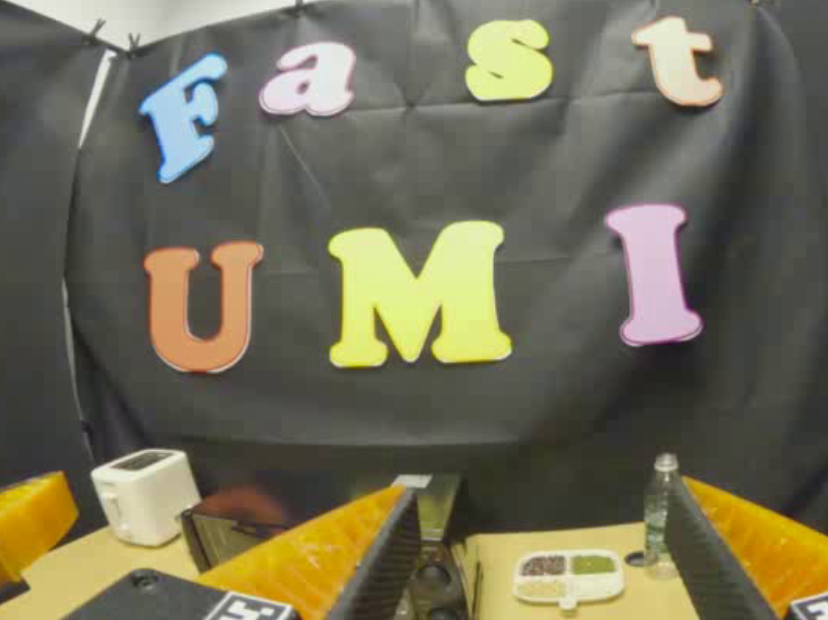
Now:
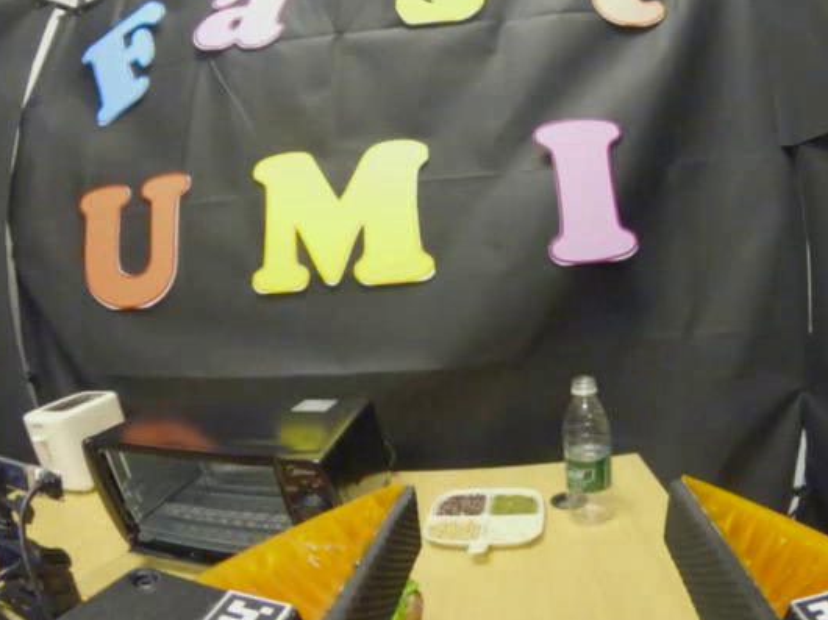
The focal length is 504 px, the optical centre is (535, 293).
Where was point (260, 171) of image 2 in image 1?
[335, 245]
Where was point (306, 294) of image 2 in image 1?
[384, 369]
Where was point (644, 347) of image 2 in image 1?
[705, 417]
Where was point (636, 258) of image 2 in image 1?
[700, 337]
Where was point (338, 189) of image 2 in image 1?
[415, 268]
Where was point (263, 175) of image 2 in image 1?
[339, 250]
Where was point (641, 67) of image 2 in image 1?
[702, 148]
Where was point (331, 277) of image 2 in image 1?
[410, 353]
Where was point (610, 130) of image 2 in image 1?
[676, 215]
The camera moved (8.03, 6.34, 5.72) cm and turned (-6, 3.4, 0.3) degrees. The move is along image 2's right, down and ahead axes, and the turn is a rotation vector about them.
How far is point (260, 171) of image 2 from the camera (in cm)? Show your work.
In image 1: (335, 245)
Lens distortion: too large to triangulate
Depth ≈ 86.2 cm
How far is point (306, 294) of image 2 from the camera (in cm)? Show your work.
In image 1: (384, 369)
Lens distortion: too large to triangulate
Depth ≈ 87.8 cm
